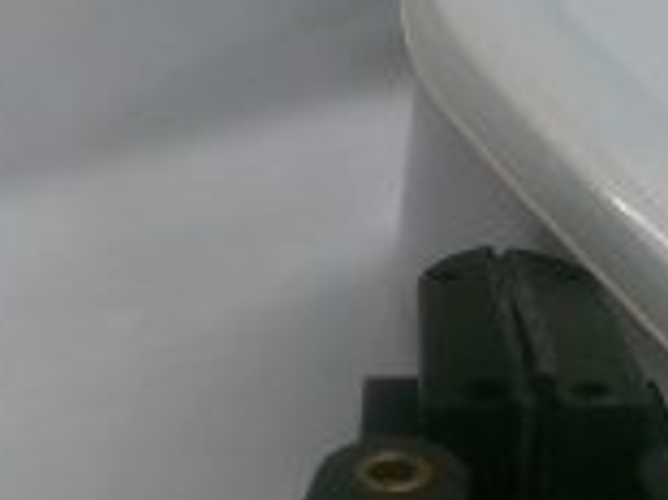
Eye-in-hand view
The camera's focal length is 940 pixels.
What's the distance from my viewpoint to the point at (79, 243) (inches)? approximately 6.2 inches
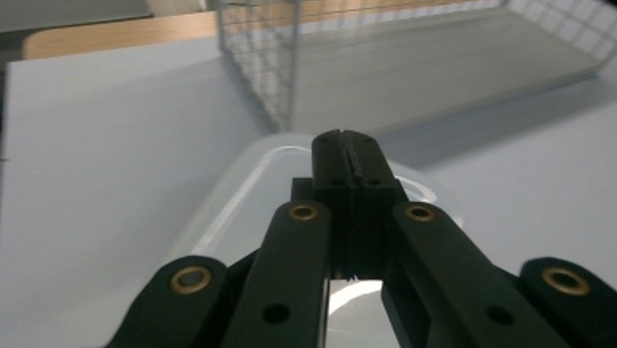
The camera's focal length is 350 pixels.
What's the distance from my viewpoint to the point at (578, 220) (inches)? approximately 9.6 inches
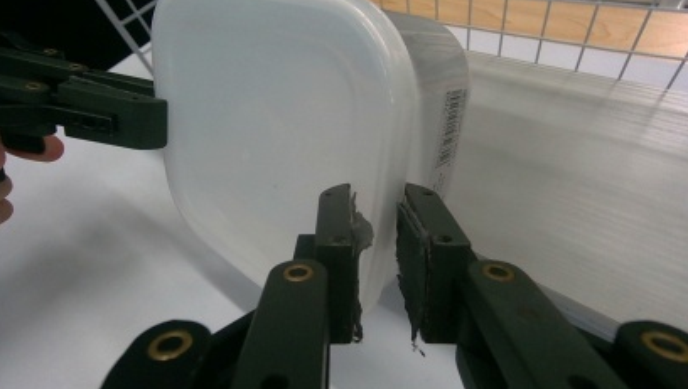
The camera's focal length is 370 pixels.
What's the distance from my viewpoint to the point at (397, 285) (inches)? approximately 7.7 inches
